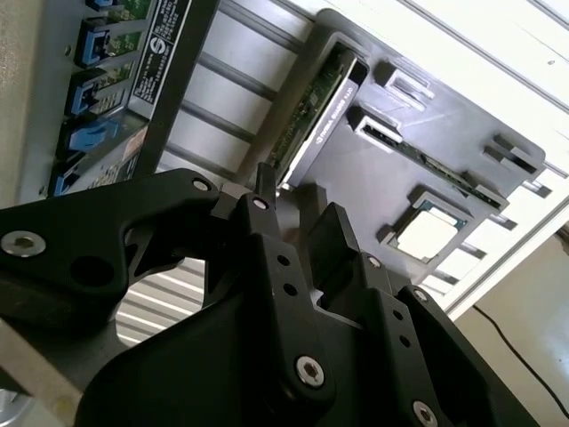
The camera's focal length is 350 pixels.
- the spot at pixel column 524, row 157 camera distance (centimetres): 26.2
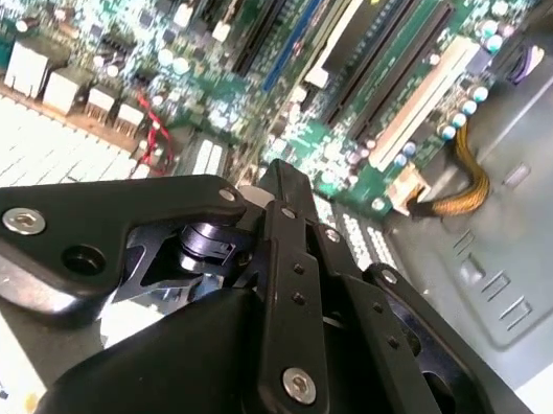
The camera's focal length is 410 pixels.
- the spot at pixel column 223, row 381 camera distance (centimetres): 6.6
